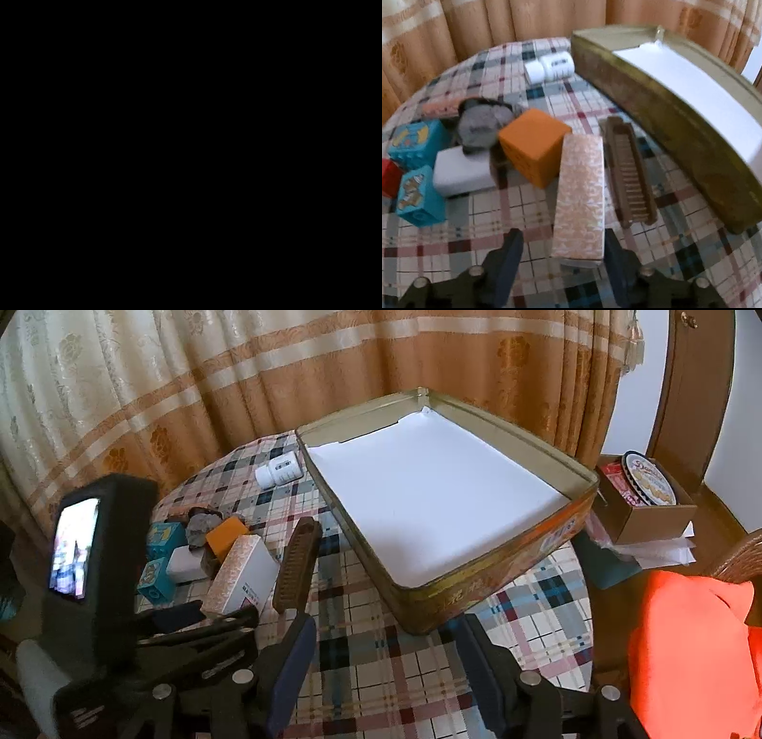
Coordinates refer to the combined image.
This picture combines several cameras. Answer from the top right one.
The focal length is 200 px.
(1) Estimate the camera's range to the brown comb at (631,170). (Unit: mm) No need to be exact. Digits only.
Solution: 144
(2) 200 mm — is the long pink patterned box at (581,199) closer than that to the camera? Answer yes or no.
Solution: yes
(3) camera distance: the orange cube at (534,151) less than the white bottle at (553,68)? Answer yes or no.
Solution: yes
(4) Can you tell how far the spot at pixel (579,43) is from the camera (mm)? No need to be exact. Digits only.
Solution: 208
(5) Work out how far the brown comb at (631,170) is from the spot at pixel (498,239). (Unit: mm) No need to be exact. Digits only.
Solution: 109
